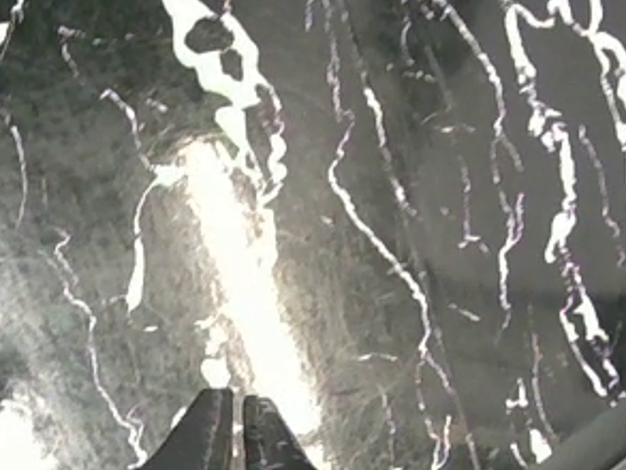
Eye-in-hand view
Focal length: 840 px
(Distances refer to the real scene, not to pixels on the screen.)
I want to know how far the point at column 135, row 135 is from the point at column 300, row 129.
The distance is about 5.6 centimetres.
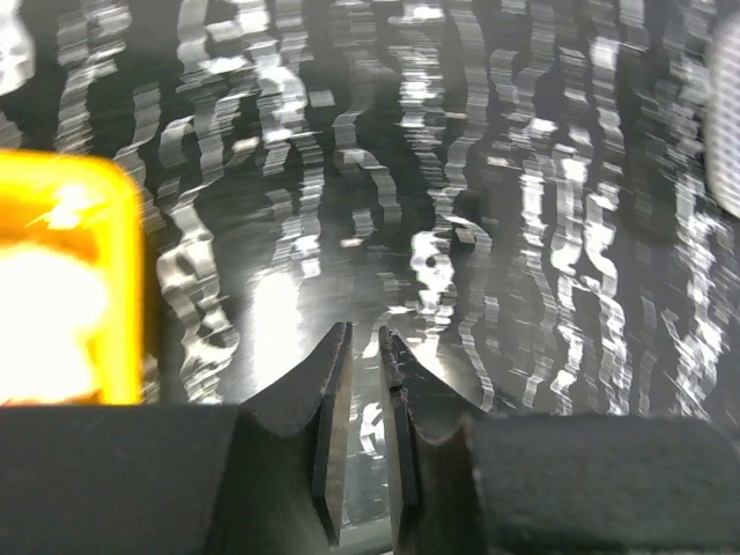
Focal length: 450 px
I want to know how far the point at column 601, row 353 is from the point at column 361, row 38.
The distance is about 32.2 centimetres.
